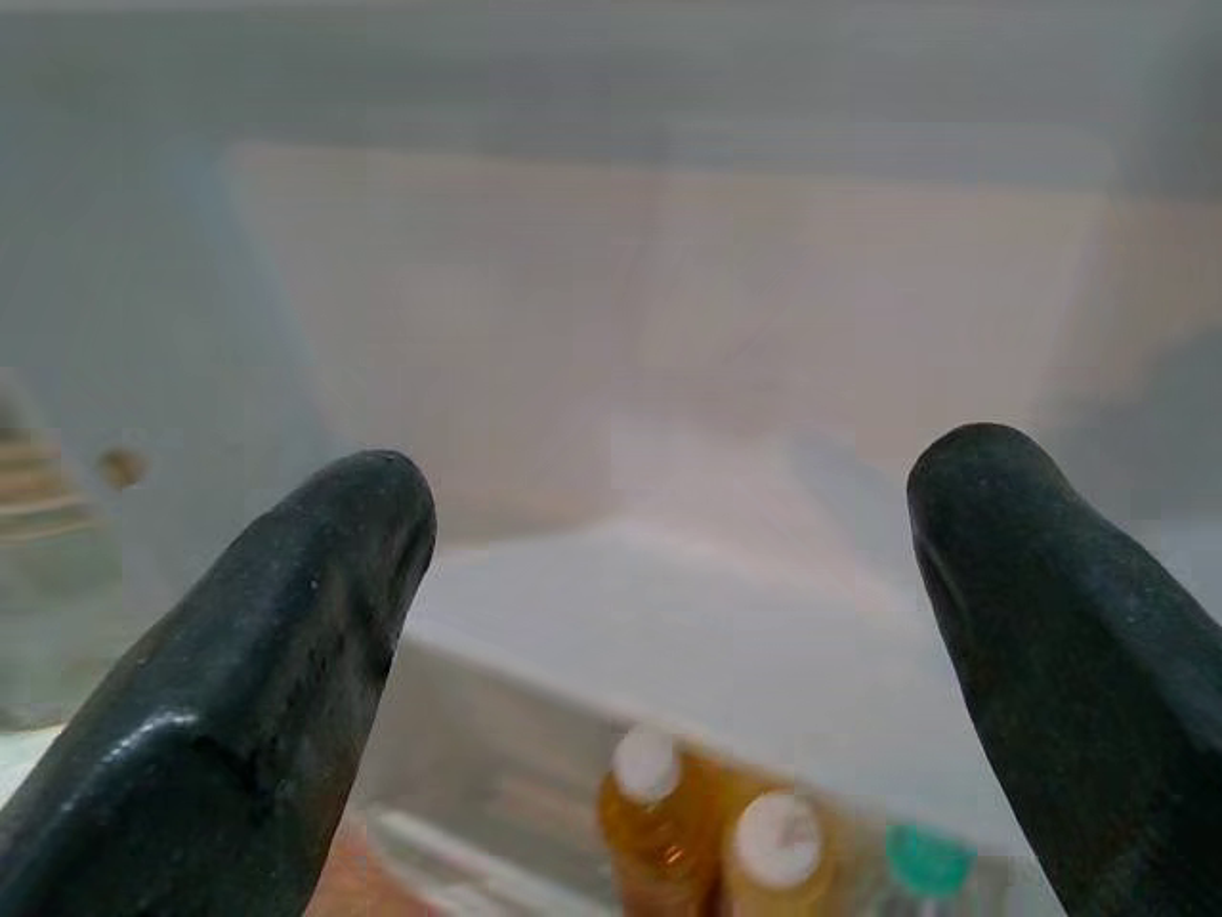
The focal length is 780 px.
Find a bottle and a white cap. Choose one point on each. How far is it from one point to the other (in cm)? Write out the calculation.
Bottle: pixel (659, 826), depth ≈ 37.6 cm
White cap: pixel (778, 839), depth ≈ 35.0 cm
Difference in the image plane ≈ 5.2 cm
Depth difference = 37.6 - 35.0 = 2.6 cm
Straight-line distance = √(difference in the image plane² + depth difference²) = √(5.2² + 2.6²) = 5.8 cm
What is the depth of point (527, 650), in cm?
27.5
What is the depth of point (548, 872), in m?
0.43
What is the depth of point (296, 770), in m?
0.07
